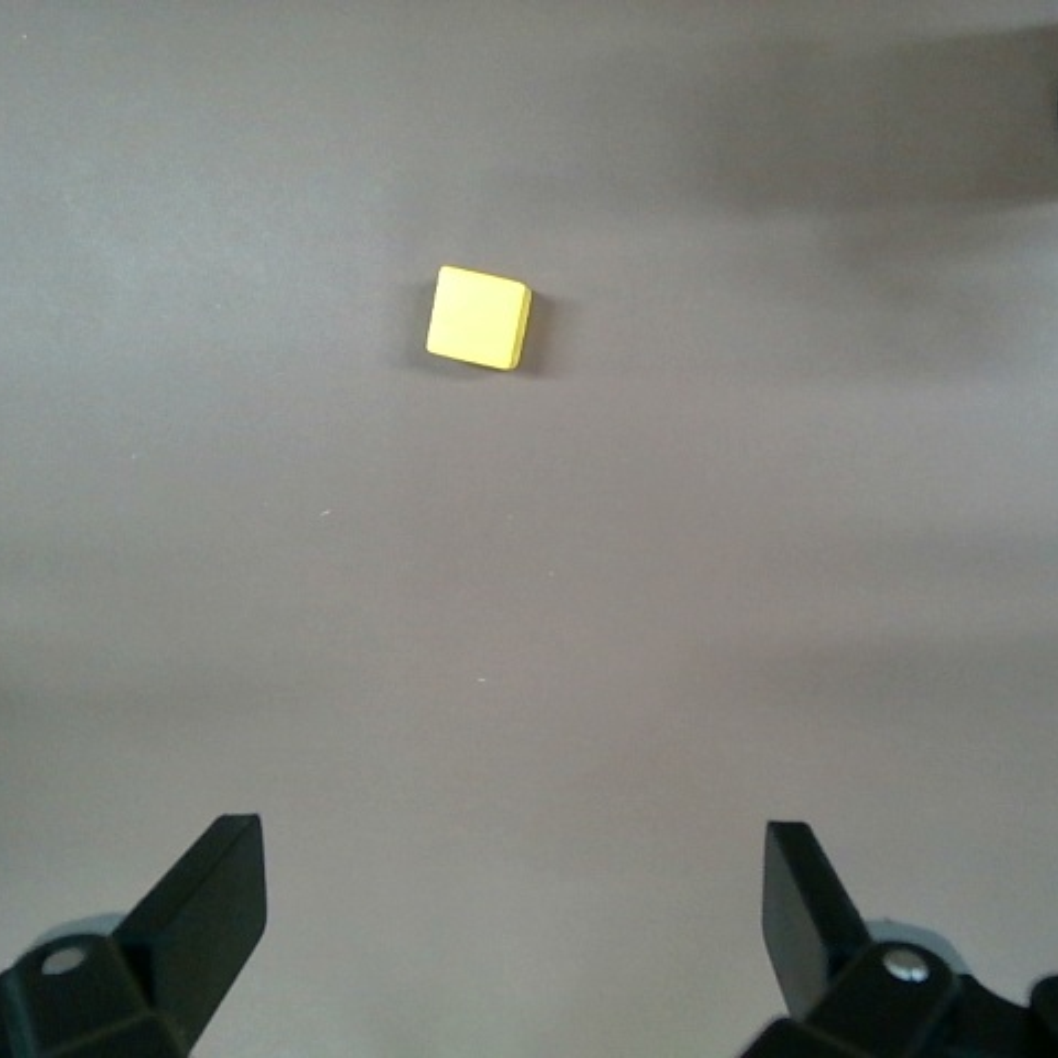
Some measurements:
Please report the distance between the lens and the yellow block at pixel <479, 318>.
19.2 inches
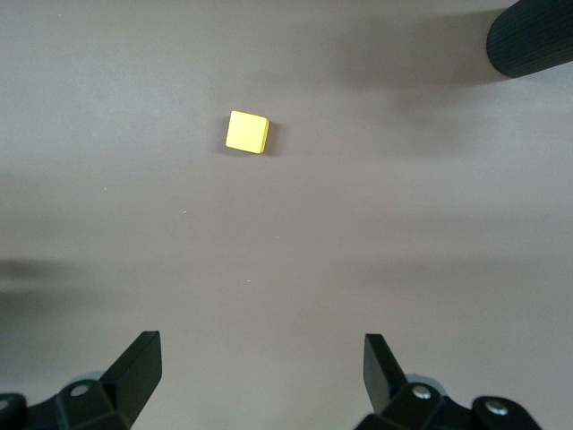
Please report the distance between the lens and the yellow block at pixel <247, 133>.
18.9 inches
